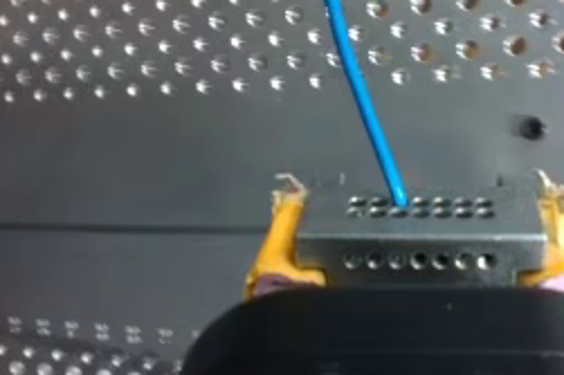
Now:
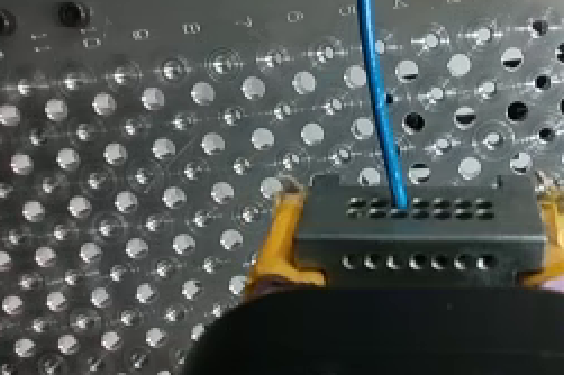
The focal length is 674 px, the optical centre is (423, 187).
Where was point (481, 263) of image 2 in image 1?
moved
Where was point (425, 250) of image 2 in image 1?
moved
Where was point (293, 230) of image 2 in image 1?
on the gripper
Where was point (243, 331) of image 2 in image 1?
on the gripper
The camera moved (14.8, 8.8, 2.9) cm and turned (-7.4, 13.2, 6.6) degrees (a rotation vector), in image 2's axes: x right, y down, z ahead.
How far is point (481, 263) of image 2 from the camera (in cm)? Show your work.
Same point in image 1: it moved, so can't triangulate
Depth ≈ 11.5 cm
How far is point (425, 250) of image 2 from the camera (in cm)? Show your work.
Same point in image 1: it moved, so can't triangulate
Depth ≈ 11.3 cm
